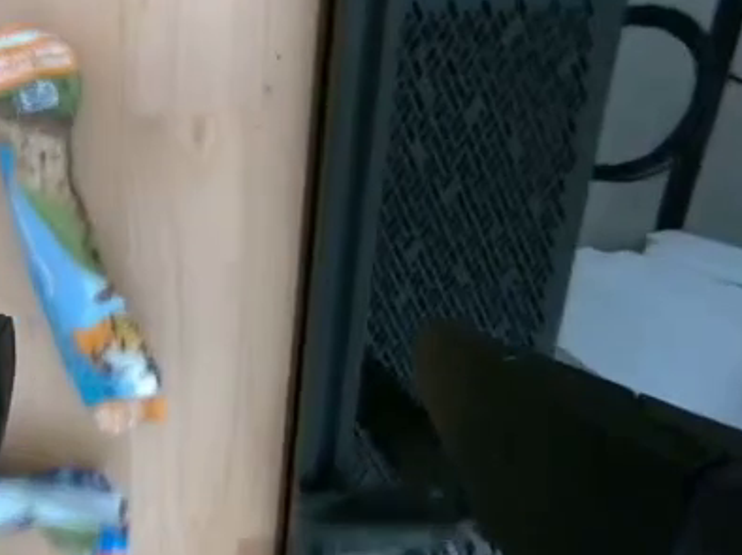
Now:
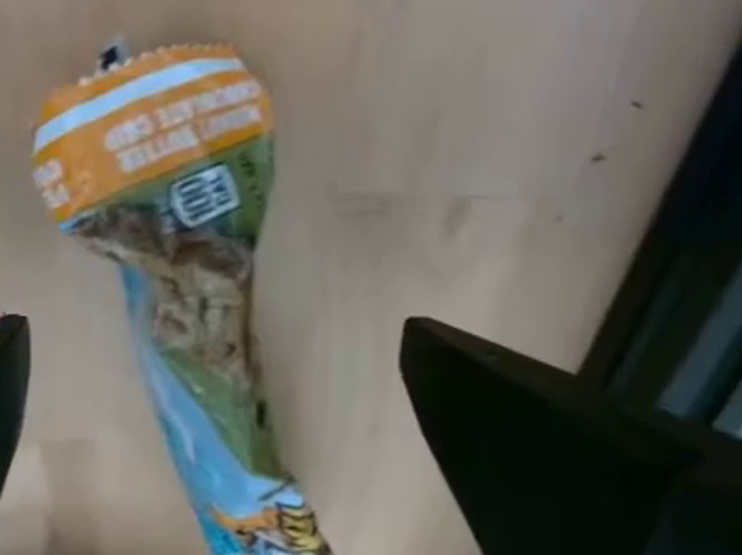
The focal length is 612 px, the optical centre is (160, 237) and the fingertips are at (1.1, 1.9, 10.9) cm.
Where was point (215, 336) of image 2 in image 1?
[51, 175]
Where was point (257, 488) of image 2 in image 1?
[90, 284]
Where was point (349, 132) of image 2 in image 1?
[127, 78]
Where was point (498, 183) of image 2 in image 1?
[218, 106]
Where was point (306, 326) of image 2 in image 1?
[122, 211]
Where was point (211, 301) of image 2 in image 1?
[47, 154]
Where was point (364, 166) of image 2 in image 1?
[140, 100]
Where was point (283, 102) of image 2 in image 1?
[86, 62]
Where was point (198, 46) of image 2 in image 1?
[34, 25]
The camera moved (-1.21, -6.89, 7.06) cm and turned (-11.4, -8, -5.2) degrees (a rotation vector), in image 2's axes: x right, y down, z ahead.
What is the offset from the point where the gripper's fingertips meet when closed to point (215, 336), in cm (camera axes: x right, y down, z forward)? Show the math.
In image 1: (51, 175)
Lens distortion: small
Corrected for the turn = (51, 175) rotated by (11.4, 8, 5.2) degrees = (147, 43)
Parallax in y = 43 − 336 = -293 px
Pixels from centre = 43 − 237 = -194 px
Depth = (focal length × move down − pixels from centre × move ahead) / parallax = (612 × (-6.89) − (-194) × 7.06) / (-293) = (-4216.68 − (-1369.64)) / (-293) = -2847.04 / (-293) = 9.7 cm
Right of the camera = (x − centre x) × depth / focal length = (215 − 160) × 9.7 / 612 = 0.9 cm
Down from the camera = (y − centre y) × depth / focal length = (336 − 237) × 9.7 / 612 = 1.6 cm
Offset = (right, down, depth) − fingertips = (0.9, 1.6, 9.7) − (1.1, 1.9, 10.9) = (-0.2, -0.3, -1.2) cm
Would the fingertips close on that exact spot? yes
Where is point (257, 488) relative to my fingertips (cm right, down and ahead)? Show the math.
In image 1: (90, 284)
Lens distortion: small
Corrected for the turn = (90, 284) rotated by (11.4, 8, 5.2) degrees = (177, 159)
Parallax in y = 159 − 488 = -329 px
Pixels from centre = 159 − 237 = -78 px
Depth = (focal length × move down − pixels from centre × move ahead) / parallax = (612 × (-6.89) − (-78) × 7.06) / (-329) = (-4216.68 − (-550.68)) / (-329) = -3666 / (-329) = 11.1 cm
Right of the camera = (x − centre x) × depth / focal length = (257 − 160) × 11.1 / 612 = 1.8 cm
Down from the camera = (y − centre y) × depth / focal length = (488 − 237) × 11.1 / 612 = 4.6 cm
Offset = (right, down, depth) − fingertips = (1.8, 4.6, 11.1) − (1.1, 1.9, 10.9) = (0.7, 2.7, 0.2) cm
Would the fingertips close on that exact spot? no
